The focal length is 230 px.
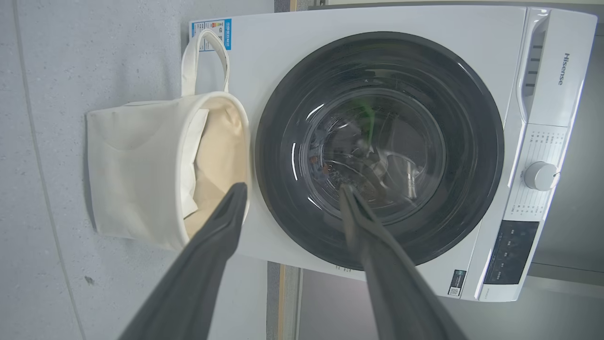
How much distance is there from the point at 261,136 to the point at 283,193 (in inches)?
5.32

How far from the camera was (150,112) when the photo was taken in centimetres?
31.6

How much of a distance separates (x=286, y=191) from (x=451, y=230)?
329 millimetres

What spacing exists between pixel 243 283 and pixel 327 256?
0.802m

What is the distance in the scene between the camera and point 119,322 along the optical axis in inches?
19.62

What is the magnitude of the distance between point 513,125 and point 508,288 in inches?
13.26

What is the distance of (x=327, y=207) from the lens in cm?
52.5

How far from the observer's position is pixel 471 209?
400mm

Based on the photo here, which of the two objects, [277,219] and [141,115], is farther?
[277,219]

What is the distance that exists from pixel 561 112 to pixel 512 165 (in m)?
0.114

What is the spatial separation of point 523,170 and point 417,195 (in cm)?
18.6

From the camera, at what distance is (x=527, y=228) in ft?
1.422

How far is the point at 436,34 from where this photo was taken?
0.401 metres

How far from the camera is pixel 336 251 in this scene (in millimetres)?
497

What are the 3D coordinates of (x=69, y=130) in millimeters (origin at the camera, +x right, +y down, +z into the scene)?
(-371, -63, 352)

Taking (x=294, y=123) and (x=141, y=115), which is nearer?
(x=141, y=115)

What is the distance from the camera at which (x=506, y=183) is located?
1.385 ft

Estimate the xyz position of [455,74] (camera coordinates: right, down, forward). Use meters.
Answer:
(0.255, -0.159, 0.377)

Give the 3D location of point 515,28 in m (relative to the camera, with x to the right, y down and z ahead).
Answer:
(0.358, -0.237, 0.366)

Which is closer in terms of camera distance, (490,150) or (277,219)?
(490,150)

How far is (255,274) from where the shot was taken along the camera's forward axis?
125.9cm
